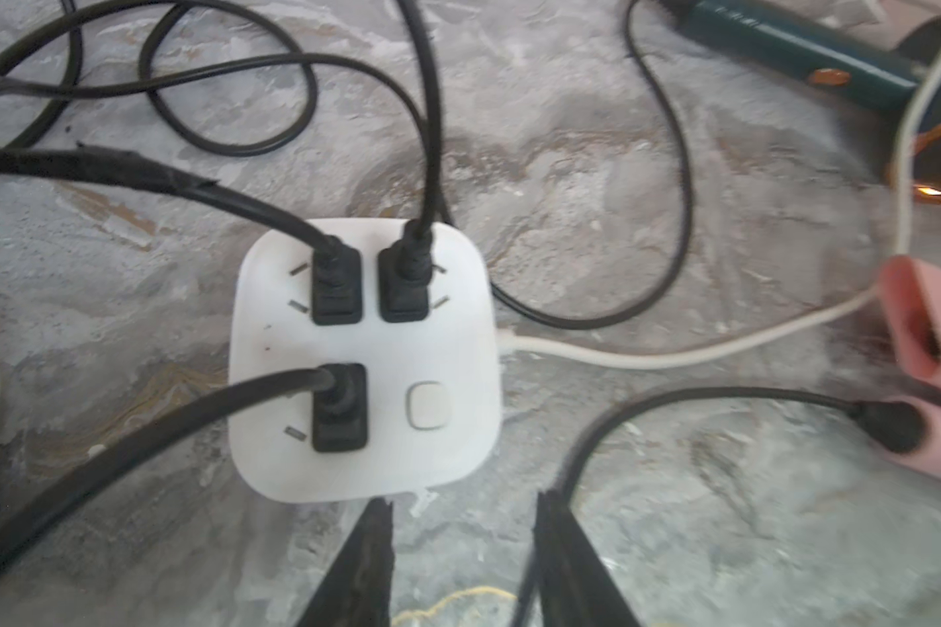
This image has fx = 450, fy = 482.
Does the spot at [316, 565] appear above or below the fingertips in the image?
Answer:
below
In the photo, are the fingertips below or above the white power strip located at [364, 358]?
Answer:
below
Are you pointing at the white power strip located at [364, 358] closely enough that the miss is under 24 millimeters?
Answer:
no
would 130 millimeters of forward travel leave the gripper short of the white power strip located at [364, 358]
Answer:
no
